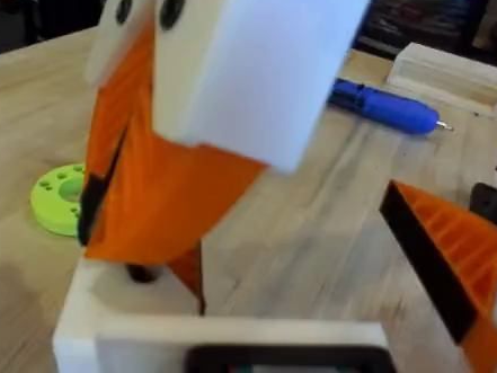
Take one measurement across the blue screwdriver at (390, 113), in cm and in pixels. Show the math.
Real size ≈ 4.4 cm
Edge pixels: (387, 124), (397, 95)
Size in pixels = √((397 − 387)² + (124 − 95)²) = 31 px
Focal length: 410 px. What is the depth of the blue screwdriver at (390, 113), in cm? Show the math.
Depth = focal length × real size ÷ size in pixels = 410 × 4.4 ÷ 31 = 58.2 cm
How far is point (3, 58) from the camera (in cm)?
64.5
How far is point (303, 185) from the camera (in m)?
0.48
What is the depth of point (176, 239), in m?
0.11
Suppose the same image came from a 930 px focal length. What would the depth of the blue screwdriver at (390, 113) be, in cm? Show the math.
Depth = focal length × real size ÷ size in pixels = 930 × 4.4 ÷ 31 = 132.0 cm
